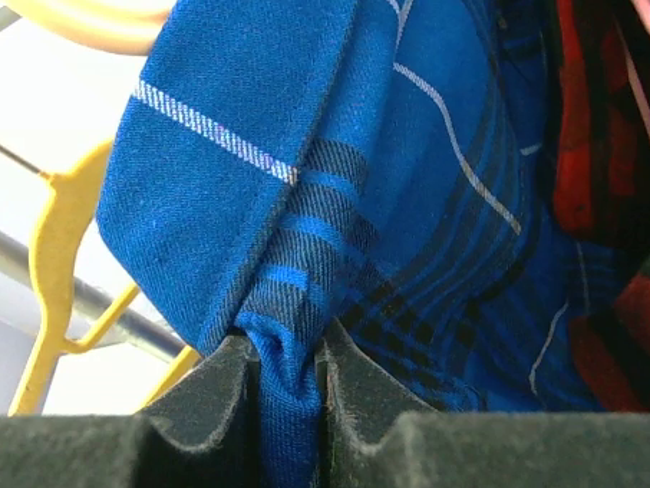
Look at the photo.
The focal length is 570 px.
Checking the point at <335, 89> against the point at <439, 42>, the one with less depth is the point at <335, 89>.
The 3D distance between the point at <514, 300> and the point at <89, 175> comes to 7 in.
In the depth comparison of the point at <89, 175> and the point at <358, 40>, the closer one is the point at <358, 40>.
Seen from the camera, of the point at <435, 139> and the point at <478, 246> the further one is the point at <478, 246>.
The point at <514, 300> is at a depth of 9 in.
